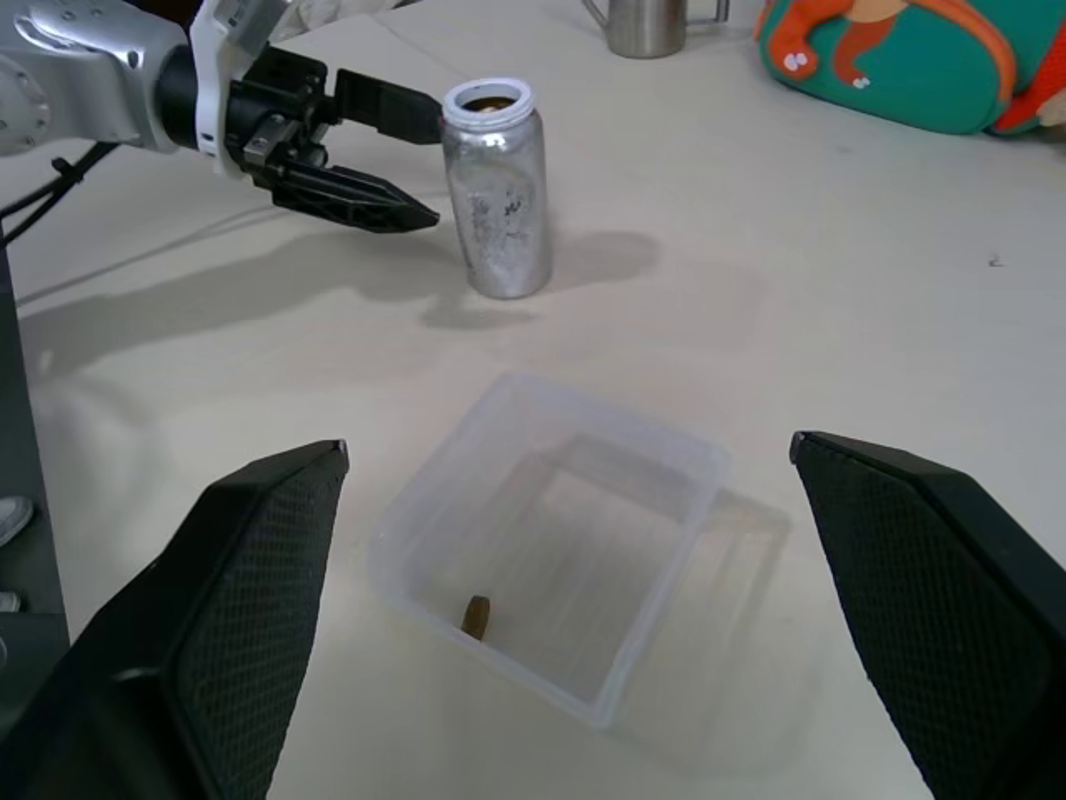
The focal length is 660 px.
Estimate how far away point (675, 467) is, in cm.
29.5
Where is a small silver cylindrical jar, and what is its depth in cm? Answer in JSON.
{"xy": [493, 129], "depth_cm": 30.9}
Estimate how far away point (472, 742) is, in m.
0.221
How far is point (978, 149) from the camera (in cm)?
45.4
